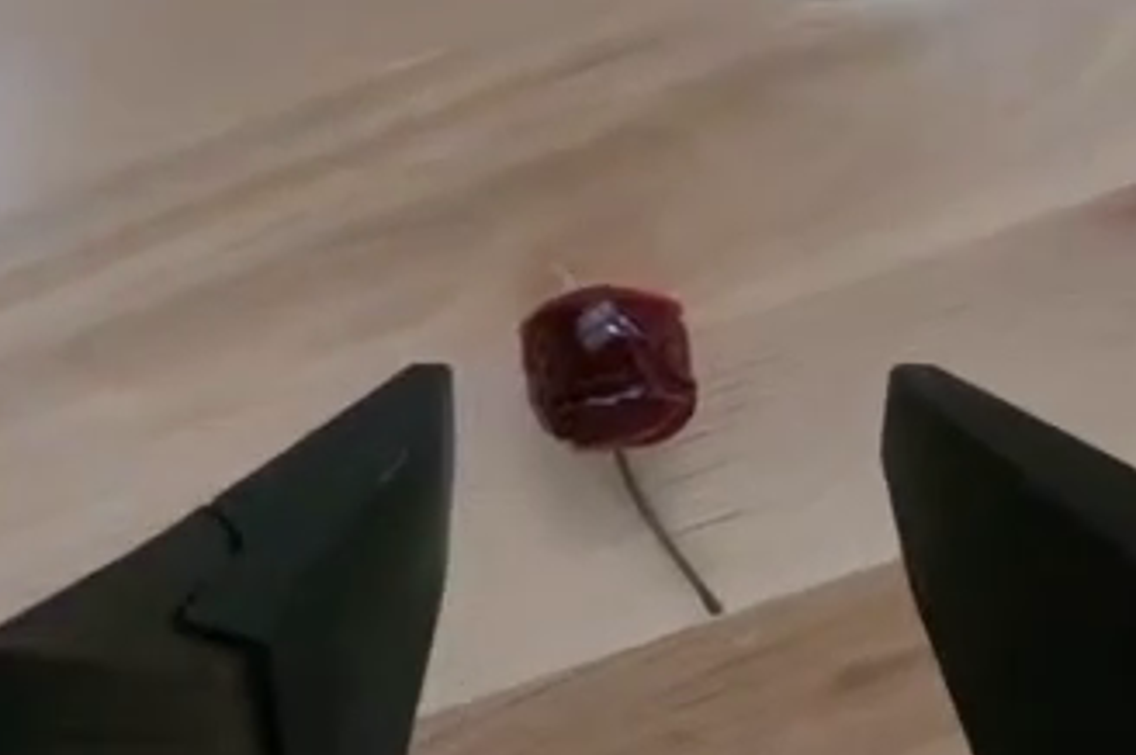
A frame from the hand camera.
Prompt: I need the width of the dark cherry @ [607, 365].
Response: 1.9 cm

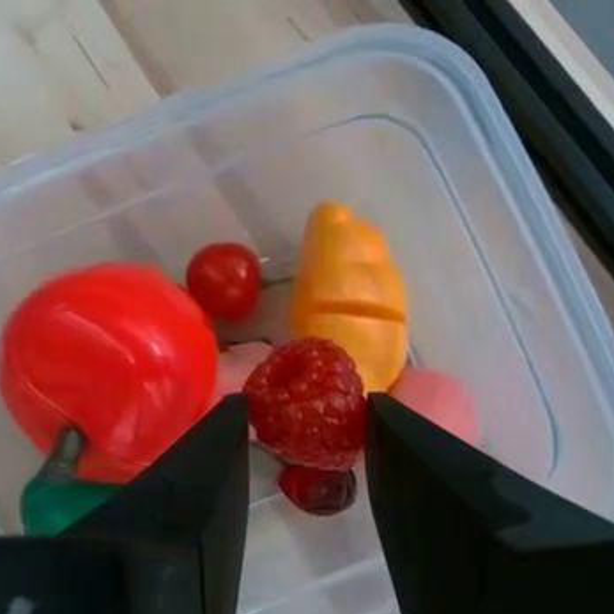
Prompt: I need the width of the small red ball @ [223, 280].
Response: 2.5 cm

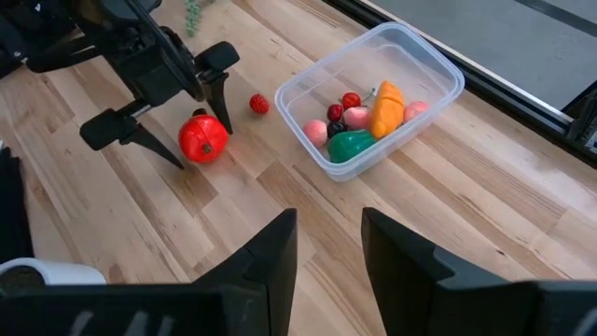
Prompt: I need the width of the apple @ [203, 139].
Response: 6.1 cm

